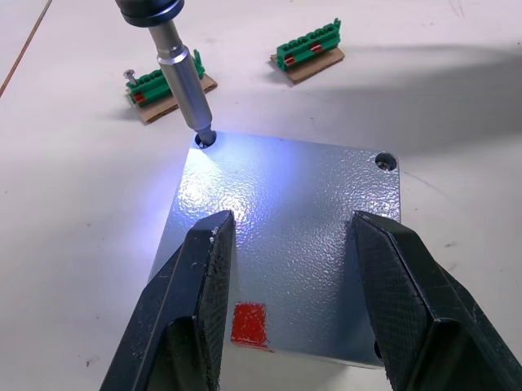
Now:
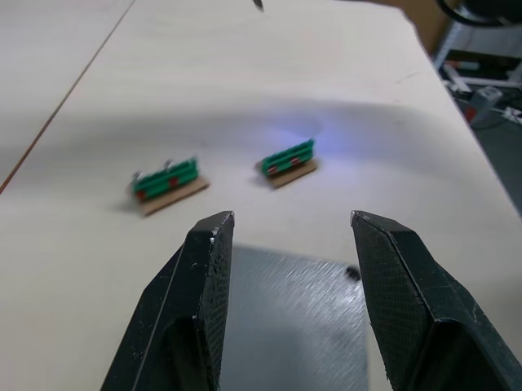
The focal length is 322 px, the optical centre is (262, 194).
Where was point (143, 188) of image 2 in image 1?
[140, 91]
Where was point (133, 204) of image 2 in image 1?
[131, 110]
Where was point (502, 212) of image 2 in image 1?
out of view
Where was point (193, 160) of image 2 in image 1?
[197, 55]
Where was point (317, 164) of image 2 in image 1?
[345, 53]
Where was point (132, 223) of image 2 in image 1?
[133, 132]
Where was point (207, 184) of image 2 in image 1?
[215, 83]
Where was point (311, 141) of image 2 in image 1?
[338, 22]
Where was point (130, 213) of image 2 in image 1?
[130, 121]
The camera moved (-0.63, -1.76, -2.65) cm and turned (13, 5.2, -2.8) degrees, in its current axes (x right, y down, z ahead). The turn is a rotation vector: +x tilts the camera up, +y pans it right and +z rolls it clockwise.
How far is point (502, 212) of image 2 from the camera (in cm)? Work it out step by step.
Match in image 1: out of view, so can't triangulate
Depth ≈ 25.7 cm
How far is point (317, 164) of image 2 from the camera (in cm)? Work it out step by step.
Match in image 1: (345, 53)
Lens distortion: small
Without the rotation = (345, 53) rotated by (-13, -5.2, 2.8) degrees = (314, 138)
Parallax in y = 138 - 164 = -26 px
Pixels from centre = 138 - 194 = -56 px
Depth = (focal length · move down - pixels from centre · move ahead) / parallax = (322 · (-1.76) - (-56) · (-2.65)) / (-26) = (-566.72 - 148.4) / (-26) = -715.12 / (-26) = 27.5 cm
